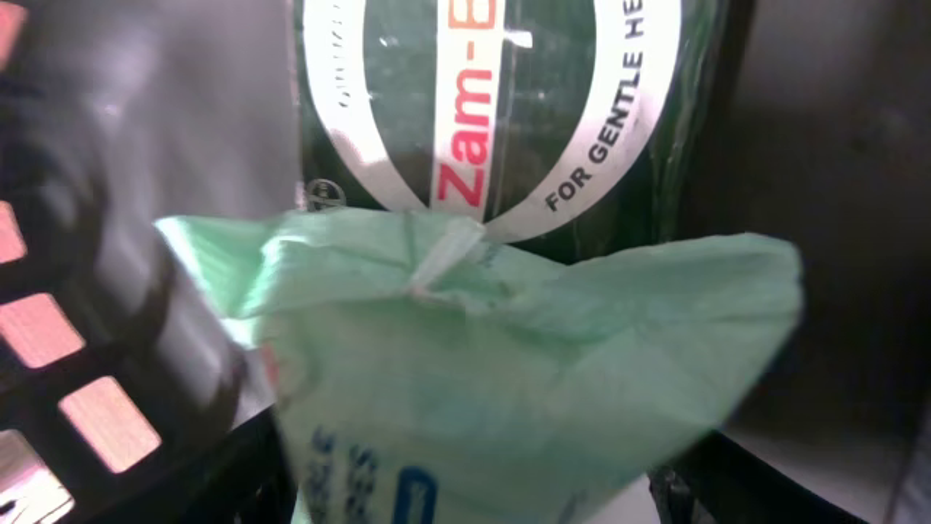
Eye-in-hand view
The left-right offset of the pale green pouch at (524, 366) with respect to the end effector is 0.7 centimetres to the right.
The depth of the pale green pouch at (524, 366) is 5.0 centimetres.
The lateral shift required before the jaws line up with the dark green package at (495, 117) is 0.5 centimetres to the right.
